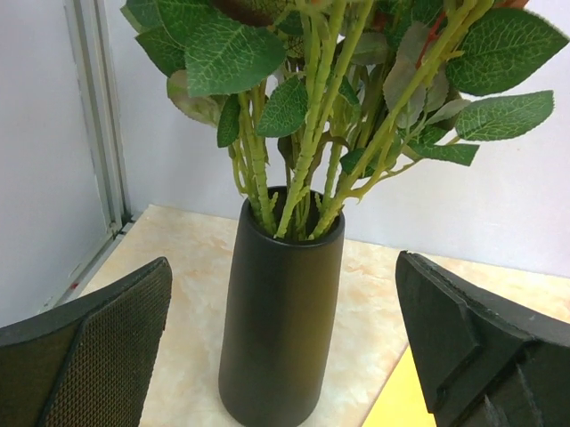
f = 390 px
deeper of the point at (184, 42) and the point at (217, 102) = the point at (217, 102)
measured depth of the point at (57, 211) = 474 millimetres
the point at (100, 309) camera range = 91 millimetres
